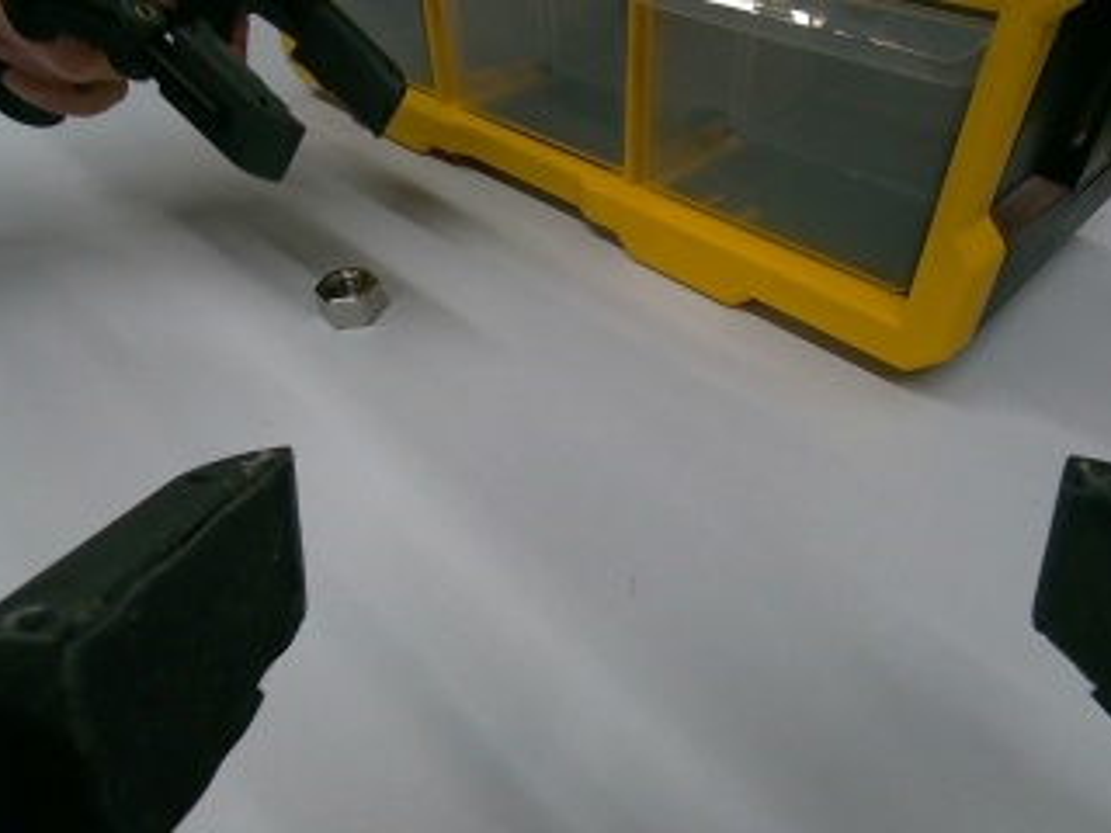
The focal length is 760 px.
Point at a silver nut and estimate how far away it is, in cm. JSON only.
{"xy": [352, 289], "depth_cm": 27.3}
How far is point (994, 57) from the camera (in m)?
0.176
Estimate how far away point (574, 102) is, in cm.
29.7
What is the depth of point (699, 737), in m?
0.161
